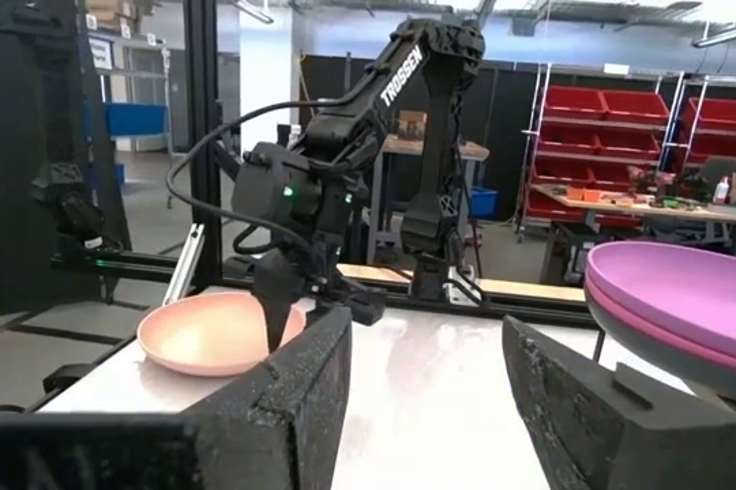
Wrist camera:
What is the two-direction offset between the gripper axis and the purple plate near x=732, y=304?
27.7 cm right, then 11.2 cm down
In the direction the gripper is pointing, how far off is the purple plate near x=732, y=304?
22.1 cm
